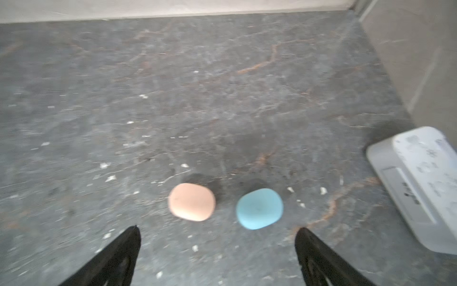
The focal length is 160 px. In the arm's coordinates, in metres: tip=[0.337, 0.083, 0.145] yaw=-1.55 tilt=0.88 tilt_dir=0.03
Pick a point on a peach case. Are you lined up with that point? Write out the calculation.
Peach case: pixel (192, 202)
Where the gripper would land, going straight down: (222, 226)
Offset right in the image: about -0.038 m
Offset up in the image: about 0.027 m
Image right, in the arm's axes = (cos(yaw), sin(yaw)) = (cos(-1.55), sin(-1.55)) = (0.021, -1.000)
Image up, in the arm's axes = (-sin(yaw), cos(yaw)) = (1.000, 0.021)
Move = offset right * image right + offset up * image up = -0.038 * (0.021, -1.000) + 0.027 * (1.000, 0.021) = (0.026, 0.039) m
New position = tip + move = (0.337, 0.083) + (0.026, 0.039) = (0.363, 0.122) m
Distance to move = sqrt(0.026^2 + 0.039^2) = 0.047 m
Lined up (within 0.02 m)? 0.047 >= 0.02, so no
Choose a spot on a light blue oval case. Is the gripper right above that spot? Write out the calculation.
Light blue oval case: pixel (259, 208)
Where the gripper would land, going straight down: (222, 226)
Offset right in the image: about 0.046 m
Offset up in the image: about 0.020 m
Image right, in the arm's axes = (cos(yaw), sin(yaw)) = (cos(-1.55), sin(-1.55)) = (0.021, -1.000)
Image up, in the arm's axes = (-sin(yaw), cos(yaw)) = (1.000, 0.021)
Move = offset right * image right + offset up * image up = 0.046 * (0.021, -1.000) + 0.020 * (1.000, 0.021) = (0.021, -0.046) m
New position = tip + move = (0.337, 0.083) + (0.021, -0.046) = (0.358, 0.037) m
Distance to move = sqrt(0.021^2 + (-0.046)^2) = 0.051 m
Lined up (within 0.02 m)? 0.051 >= 0.02, so no
